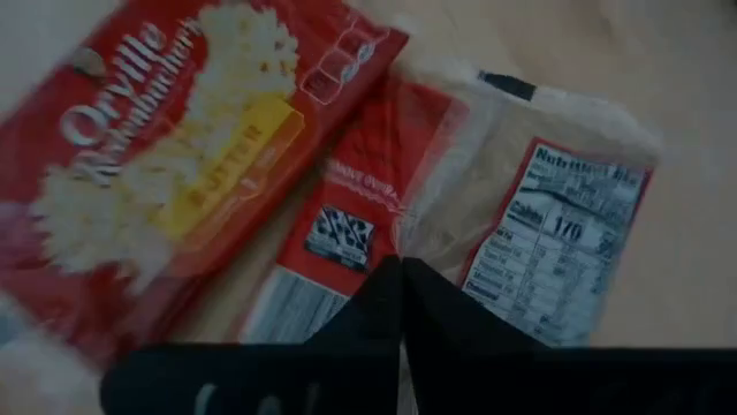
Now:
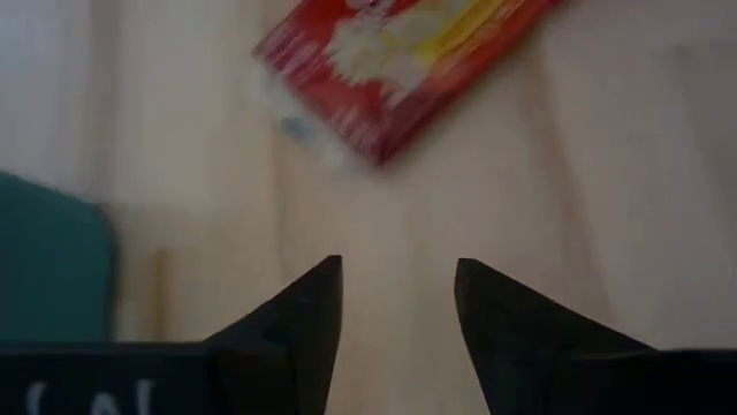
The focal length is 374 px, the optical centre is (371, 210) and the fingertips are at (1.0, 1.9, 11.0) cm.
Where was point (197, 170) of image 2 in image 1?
out of view
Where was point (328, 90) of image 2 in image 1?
[39, 280]
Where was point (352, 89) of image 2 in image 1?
[74, 276]
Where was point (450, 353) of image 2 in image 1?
out of view
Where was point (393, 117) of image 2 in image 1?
[134, 310]
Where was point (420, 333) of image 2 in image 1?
out of view
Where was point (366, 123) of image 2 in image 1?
[94, 332]
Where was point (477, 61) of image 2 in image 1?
[240, 227]
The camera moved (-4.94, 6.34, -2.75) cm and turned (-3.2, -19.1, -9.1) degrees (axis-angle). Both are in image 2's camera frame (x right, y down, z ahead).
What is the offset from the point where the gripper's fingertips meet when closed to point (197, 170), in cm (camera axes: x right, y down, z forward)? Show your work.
Match in image 1: out of view, so can't triangulate
Depth ≈ 22.1 cm
Right of the camera = (x − centre x) × depth / focal length = (197 − 371) × 22.1 / 374 = -10.3 cm
Down from the camera = (y − centre y) × depth / focal length = (170 − 210) × 22.1 / 374 = -2.4 cm
Offset = (right, down, depth) − fingertips = (-10.3, -2.4, 22.1) − (1.0, 1.9, 11.0) = (-11.3, -4.3, 11.1) cm
Would the fingertips close on that exact spot? no
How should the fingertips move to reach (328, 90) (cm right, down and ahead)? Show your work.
Match in image 1: (39, 280)
Lens distortion: small
Corrected for the turn = (39, 280) rotated by (3.2, 19.1, 9.1) degrees = (213, 213)
Parallax in y = 213 − 90 = 123 px
Pixels from centre = 213 − 210 = 3 px
Depth = (focal length × move down − pixels from centre × move ahead) / parallax = (374 × 6.34 − 3 × (-2.75)) / 123 = (2371.16 − (-8.25)) / 123 = 2379.41 / 123 = 19.3 cm
Right of the camera = (x − centre x) × depth / focal length = (328 − 371) × 19.3 / 374 = -2.2 cm
Down from the camera = (y − centre y) × depth / focal length = (90 − 210) × 19.3 / 374 = -6.2 cm
Offset = (right, down, depth) − fingertips = (-2.2, -6.2, 19.3) − (1.0, 1.9, 11.0) = (-3.2, -8.1, 8.3) cm
Would the fingertips close on that exact spot? no
